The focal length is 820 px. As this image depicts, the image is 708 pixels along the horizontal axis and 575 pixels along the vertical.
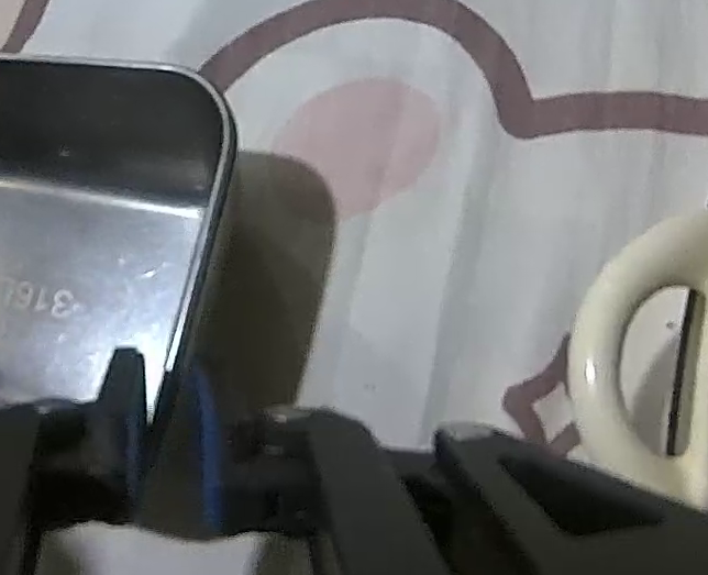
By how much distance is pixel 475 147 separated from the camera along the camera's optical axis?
22.6 centimetres

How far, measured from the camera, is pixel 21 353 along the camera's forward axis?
207mm

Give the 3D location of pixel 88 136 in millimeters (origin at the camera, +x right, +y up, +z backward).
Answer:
(-69, 39, -203)

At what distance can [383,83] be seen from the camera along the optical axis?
23.5cm

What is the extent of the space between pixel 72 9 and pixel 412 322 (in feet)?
0.52

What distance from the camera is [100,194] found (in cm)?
21.4

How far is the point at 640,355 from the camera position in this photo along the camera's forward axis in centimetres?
20.3

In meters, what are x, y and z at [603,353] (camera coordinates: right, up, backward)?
(0.044, -0.012, -0.139)

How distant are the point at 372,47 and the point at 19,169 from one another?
0.11m

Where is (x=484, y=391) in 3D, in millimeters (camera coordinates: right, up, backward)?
(34, -27, -206)

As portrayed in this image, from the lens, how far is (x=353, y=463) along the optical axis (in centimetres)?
8.8

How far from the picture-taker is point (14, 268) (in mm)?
212

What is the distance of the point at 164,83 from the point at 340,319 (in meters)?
0.08

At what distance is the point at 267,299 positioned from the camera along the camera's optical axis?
0.724 feet

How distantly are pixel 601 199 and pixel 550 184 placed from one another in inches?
0.59

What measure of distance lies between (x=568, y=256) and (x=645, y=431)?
50 mm

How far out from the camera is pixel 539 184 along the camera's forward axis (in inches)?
8.65

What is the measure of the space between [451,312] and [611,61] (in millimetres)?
89
